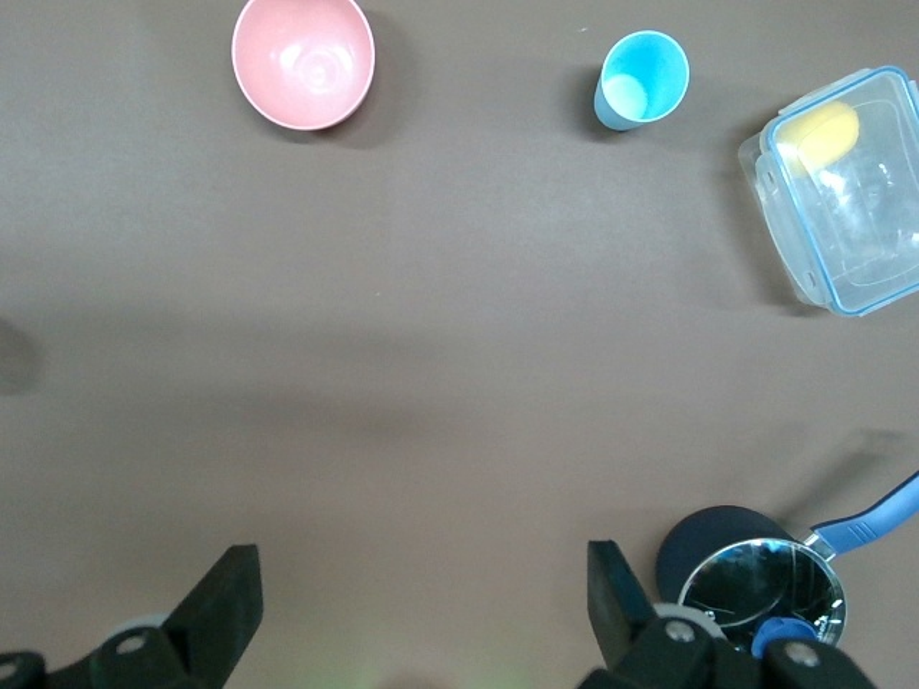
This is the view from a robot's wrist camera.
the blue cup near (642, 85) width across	3.3 in
